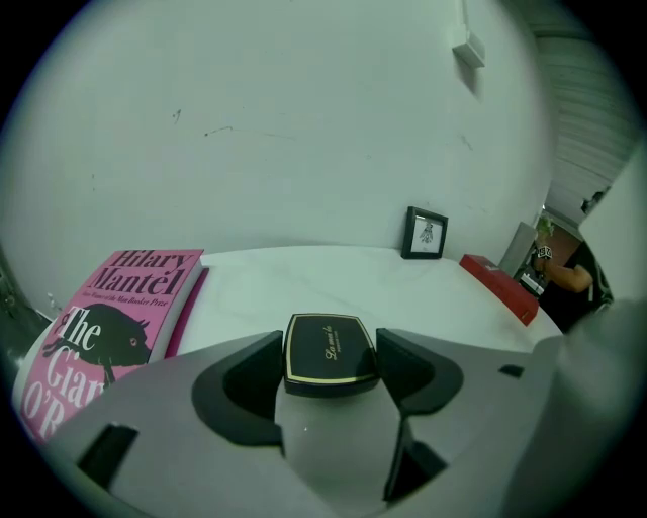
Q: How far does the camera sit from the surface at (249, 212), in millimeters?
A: around 238 mm
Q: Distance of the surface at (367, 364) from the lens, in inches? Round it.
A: around 3 in
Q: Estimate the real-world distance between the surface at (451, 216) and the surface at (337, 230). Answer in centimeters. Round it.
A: around 34 cm
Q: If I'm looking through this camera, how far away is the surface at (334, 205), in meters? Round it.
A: around 0.27 m
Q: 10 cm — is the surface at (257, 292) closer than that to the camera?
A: no
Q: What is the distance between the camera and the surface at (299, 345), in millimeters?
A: around 93 mm
